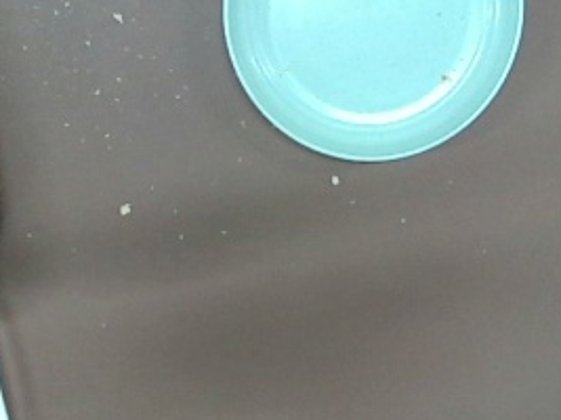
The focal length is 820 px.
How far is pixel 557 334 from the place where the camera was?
2.036 feet

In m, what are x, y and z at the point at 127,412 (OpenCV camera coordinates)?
(-0.117, 0.155, 0.630)

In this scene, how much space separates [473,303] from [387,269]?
0.071 meters

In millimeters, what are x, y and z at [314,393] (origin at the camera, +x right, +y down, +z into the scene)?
(26, 141, 629)

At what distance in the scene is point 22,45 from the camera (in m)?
0.559

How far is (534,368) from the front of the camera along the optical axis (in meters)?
0.627

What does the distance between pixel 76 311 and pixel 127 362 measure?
0.054m

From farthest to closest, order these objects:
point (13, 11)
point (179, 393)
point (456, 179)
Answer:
point (179, 393) → point (456, 179) → point (13, 11)

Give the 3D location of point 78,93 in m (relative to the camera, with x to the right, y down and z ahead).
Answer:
(-0.141, -0.082, 0.568)

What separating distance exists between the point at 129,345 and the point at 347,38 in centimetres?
27.8

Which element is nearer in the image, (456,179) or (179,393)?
(456,179)

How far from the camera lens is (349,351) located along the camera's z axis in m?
0.621

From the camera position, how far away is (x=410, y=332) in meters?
0.618

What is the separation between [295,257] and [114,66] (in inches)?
7.40

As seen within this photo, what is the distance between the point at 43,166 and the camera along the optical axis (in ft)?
1.905

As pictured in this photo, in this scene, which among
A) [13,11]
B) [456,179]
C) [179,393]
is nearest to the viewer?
[13,11]

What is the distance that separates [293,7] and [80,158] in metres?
0.183

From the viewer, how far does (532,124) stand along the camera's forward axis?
580 millimetres

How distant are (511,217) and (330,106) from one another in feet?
0.520

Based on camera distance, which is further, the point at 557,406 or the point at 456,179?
the point at 557,406

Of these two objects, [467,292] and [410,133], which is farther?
[467,292]

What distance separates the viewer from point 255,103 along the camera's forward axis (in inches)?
21.73

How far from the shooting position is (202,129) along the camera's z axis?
1.891ft
